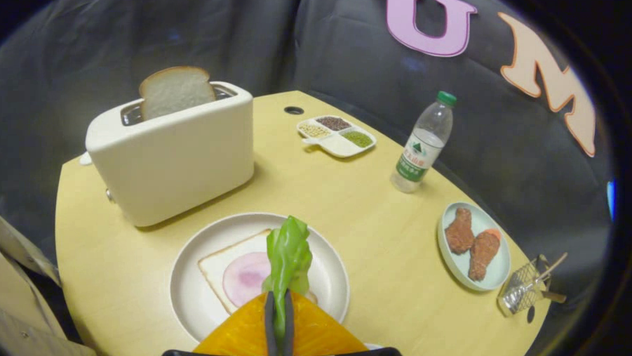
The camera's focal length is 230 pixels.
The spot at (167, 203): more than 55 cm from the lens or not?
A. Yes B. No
B.

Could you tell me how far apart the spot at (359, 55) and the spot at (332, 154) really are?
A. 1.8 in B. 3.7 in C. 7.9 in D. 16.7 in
D.

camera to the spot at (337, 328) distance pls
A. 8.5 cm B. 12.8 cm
A.

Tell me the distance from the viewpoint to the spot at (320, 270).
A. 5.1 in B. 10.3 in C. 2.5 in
B.

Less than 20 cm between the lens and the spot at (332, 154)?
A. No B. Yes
A.

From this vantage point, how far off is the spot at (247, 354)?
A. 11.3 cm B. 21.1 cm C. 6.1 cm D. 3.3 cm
C.

